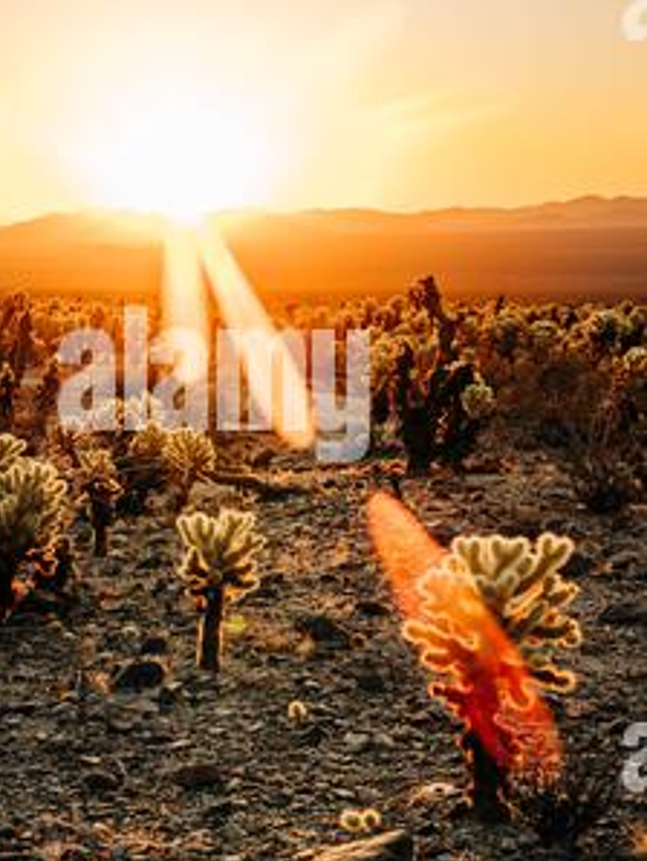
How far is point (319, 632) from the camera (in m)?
7.965
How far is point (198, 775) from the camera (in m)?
5.895
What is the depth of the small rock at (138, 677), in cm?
727.3
